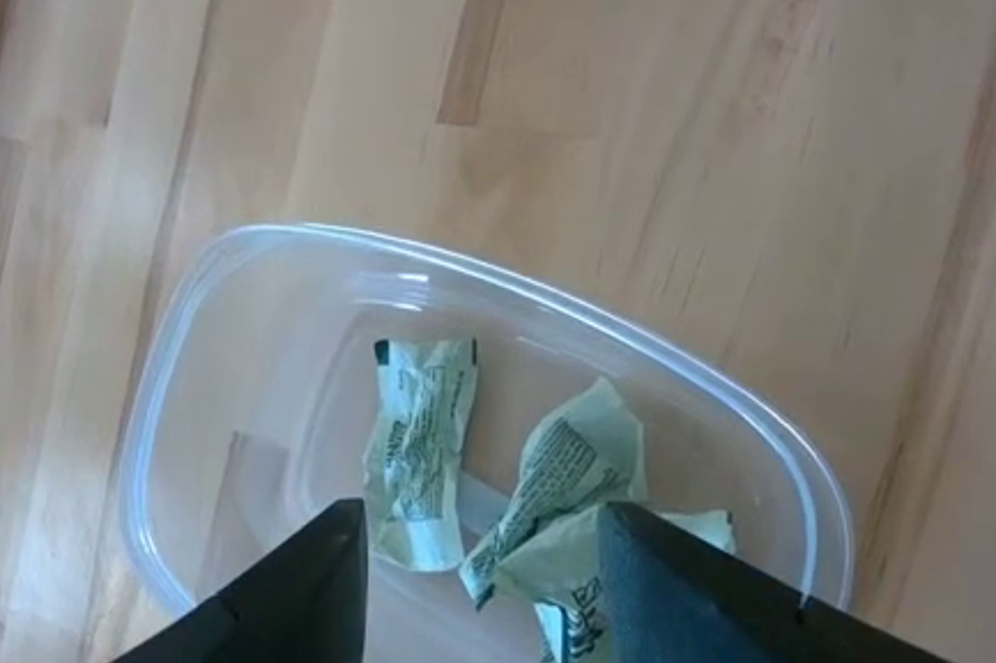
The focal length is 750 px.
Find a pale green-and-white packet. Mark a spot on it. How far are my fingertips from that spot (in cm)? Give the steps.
Where the fingertips would meet: pixel (487, 533), depth ≈ 11.0 cm
Pale green-and-white packet: pixel (424, 371), depth ≈ 18.3 cm
Ahead = object depth - fingertip depth = 18.3 - 11.0 = 7.3 cm
Right of the fingertips ≈ -0.9 cm
Down from the fingertips ≈ -2.7 cm
Straight-line distance = sqrt(ahead^2 + right^2 + down^2) = sqrt(7.3^2 + (-0.9)^2 + (-2.7)^2) = 7.8 cm
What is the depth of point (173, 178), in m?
0.24
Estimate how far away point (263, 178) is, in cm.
21.9
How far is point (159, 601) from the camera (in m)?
0.23
